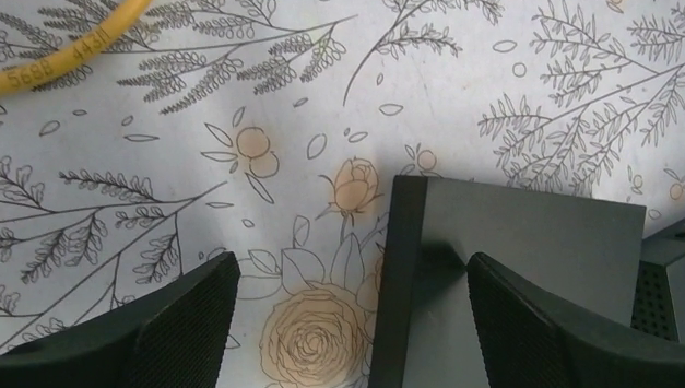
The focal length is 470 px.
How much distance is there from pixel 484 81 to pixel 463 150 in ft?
0.093

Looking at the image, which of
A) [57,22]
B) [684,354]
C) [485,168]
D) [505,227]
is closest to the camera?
[684,354]

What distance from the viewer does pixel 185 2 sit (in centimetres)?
14.5

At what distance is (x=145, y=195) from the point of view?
0.475 feet

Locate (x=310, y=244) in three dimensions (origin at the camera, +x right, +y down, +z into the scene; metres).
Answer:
(-0.011, 0.017, 0.162)

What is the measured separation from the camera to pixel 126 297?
0.145m

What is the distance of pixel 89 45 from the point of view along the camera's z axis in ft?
0.432

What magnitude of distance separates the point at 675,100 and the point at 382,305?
0.174 m

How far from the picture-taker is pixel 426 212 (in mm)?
147

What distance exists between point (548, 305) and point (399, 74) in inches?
3.96

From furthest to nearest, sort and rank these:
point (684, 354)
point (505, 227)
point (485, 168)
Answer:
point (485, 168) → point (505, 227) → point (684, 354)

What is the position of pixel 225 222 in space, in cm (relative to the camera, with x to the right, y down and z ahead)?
(-3.7, 0.9, 15.3)

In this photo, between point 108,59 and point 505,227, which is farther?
point 505,227

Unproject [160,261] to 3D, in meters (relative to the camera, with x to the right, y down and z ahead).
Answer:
(-0.056, 0.021, 0.147)

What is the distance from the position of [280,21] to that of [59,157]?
78mm

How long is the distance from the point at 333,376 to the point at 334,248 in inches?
1.82

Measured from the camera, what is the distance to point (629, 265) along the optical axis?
179mm

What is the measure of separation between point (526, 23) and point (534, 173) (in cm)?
6.0

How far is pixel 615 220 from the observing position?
0.174m

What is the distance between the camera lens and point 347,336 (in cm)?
16.9

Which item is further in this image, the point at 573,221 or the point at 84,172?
the point at 573,221

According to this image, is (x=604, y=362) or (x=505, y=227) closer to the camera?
(x=604, y=362)

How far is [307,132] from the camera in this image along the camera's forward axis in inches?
6.29
